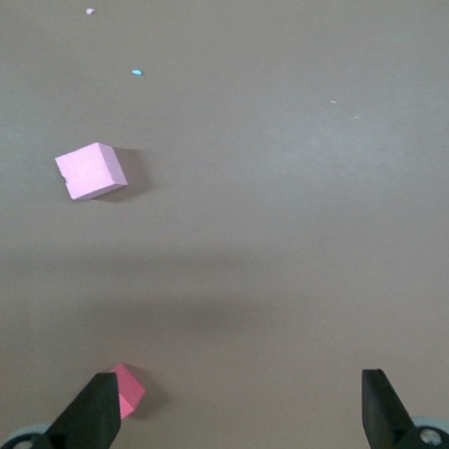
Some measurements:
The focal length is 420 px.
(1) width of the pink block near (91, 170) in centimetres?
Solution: About 7.3 cm.
